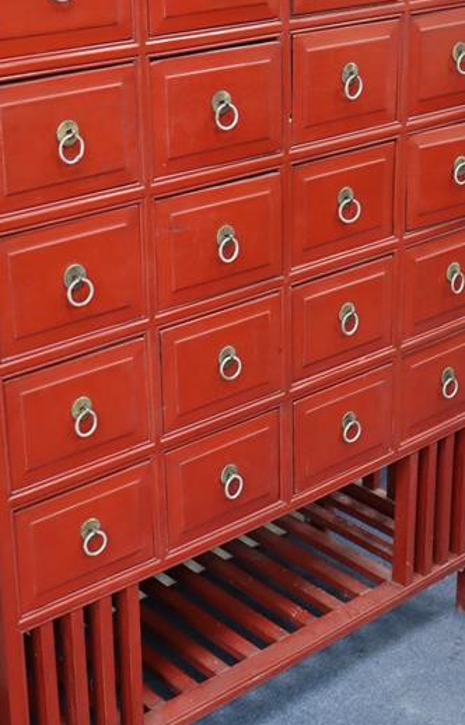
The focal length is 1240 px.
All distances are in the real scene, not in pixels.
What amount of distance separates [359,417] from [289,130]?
543 millimetres

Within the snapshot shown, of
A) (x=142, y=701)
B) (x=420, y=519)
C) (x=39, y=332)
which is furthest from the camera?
(x=420, y=519)

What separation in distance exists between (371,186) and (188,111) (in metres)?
0.42

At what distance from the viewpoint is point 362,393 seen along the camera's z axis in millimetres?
2092

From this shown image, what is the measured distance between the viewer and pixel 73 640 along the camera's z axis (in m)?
1.82

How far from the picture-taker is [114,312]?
166 cm

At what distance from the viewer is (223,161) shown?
67.9 inches

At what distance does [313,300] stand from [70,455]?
485mm

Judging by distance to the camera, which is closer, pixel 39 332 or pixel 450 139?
pixel 39 332

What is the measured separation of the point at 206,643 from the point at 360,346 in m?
0.68

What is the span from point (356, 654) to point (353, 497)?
413 mm

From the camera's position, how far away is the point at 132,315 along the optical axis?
5.53ft

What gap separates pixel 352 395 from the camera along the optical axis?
208 centimetres

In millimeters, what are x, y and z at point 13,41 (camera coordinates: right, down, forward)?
(-259, -380, 1439)

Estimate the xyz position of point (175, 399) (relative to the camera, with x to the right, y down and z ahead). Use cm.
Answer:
(-8, 5, 179)

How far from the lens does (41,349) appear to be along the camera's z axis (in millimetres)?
1598

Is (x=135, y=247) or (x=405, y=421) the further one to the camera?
(x=405, y=421)

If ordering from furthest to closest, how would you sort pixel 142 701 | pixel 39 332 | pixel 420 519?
1. pixel 420 519
2. pixel 142 701
3. pixel 39 332

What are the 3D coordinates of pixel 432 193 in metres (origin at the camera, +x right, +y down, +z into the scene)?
(0.33, -0.28, 2.06)

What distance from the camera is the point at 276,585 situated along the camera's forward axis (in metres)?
2.46

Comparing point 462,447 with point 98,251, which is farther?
point 462,447

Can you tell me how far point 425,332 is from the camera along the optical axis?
216 centimetres

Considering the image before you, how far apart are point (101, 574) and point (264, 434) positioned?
0.34 metres
